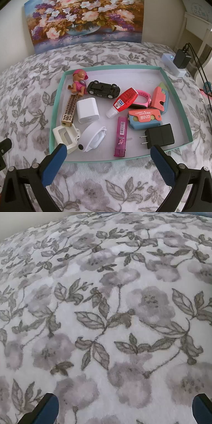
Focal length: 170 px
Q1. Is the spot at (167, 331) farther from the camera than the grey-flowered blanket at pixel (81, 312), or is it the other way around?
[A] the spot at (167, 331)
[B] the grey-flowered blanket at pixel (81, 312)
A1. B

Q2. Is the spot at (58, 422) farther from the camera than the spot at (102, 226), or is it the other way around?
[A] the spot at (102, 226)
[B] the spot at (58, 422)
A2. A

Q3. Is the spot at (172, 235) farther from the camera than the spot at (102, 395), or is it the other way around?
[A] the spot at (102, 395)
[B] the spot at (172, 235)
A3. B

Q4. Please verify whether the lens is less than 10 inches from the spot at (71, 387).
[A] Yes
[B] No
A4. A

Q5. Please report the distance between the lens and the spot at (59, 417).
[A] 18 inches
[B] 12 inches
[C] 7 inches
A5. C

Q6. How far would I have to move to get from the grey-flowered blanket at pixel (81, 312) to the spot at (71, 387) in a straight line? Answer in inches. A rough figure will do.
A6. 5 inches.

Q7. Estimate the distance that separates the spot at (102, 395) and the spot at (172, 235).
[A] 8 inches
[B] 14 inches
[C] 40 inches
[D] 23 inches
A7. B

